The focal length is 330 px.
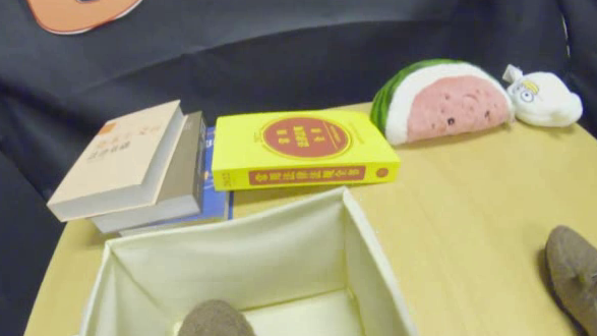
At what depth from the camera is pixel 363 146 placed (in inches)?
19.73

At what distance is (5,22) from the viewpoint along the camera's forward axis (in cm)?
46.5

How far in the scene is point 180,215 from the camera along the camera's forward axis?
41.3cm

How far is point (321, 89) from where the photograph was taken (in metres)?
0.803

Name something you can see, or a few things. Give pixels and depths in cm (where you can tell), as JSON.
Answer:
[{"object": "watermelon-slice plush toy", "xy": [442, 103], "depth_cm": 52.3}, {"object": "open cream fabric storage box", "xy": [376, 306]}, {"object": "small white plush toy", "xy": [544, 100]}, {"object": "blue book", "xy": [214, 205], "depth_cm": 44.0}, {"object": "red round emblem", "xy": [303, 149], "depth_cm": 48.1}, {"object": "beige-covered book", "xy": [123, 159], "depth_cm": 41.9}]

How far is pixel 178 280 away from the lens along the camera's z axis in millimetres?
249

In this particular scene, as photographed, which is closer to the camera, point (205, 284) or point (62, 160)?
point (205, 284)

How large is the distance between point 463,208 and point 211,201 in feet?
1.198

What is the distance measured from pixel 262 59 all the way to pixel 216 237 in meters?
0.616

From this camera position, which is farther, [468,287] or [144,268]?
[468,287]

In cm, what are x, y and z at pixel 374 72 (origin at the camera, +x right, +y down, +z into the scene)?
(20.6, -28.6, 80.3)

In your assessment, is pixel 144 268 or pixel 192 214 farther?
pixel 192 214

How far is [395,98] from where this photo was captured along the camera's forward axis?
1.764 feet

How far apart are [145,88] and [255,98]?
0.261 m

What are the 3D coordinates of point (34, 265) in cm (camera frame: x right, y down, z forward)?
(-68.4, 26.4, 61.4)

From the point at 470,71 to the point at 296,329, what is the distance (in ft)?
1.904

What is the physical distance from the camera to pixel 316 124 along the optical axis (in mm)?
552

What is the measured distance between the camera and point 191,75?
710mm
